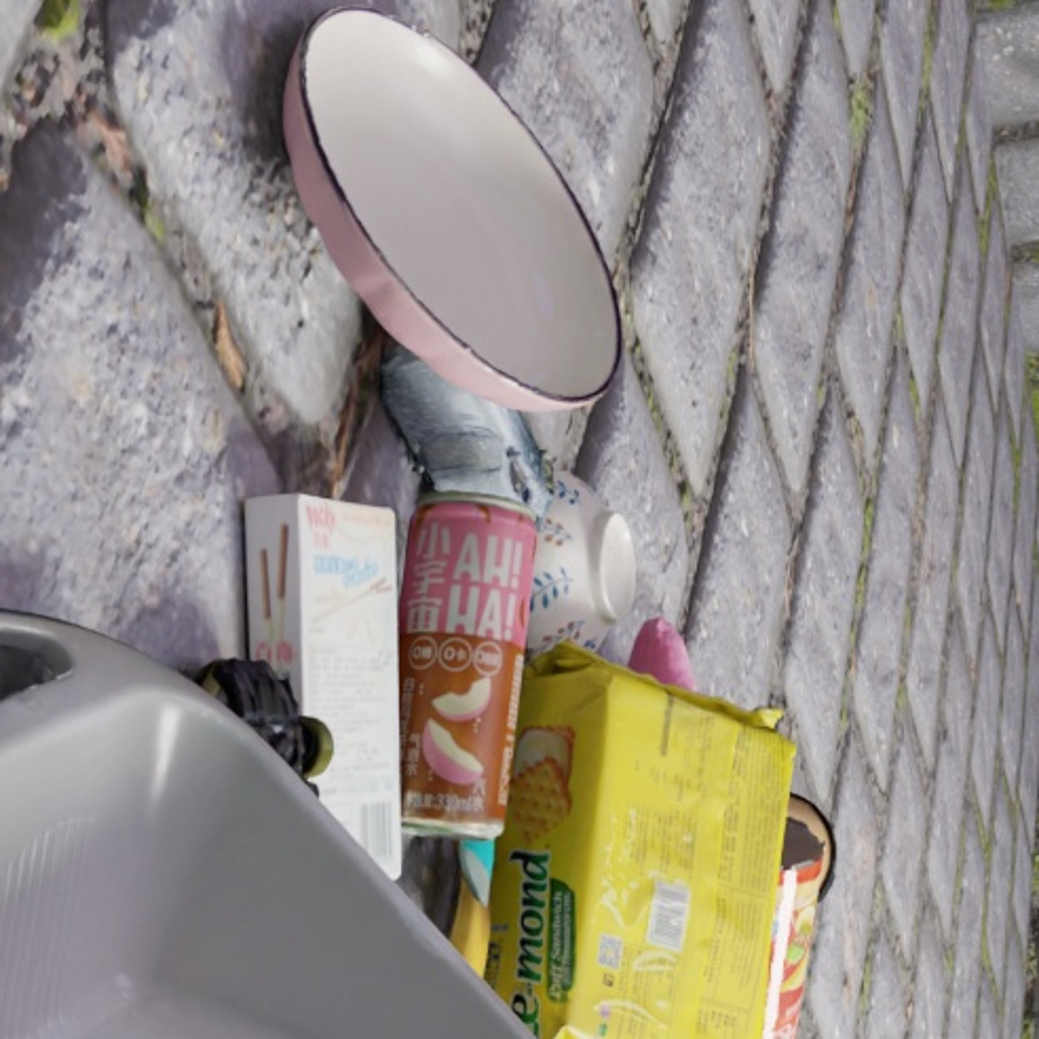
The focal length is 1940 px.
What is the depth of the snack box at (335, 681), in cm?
78.1
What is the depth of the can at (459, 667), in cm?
85.0
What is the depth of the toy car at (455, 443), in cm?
88.8
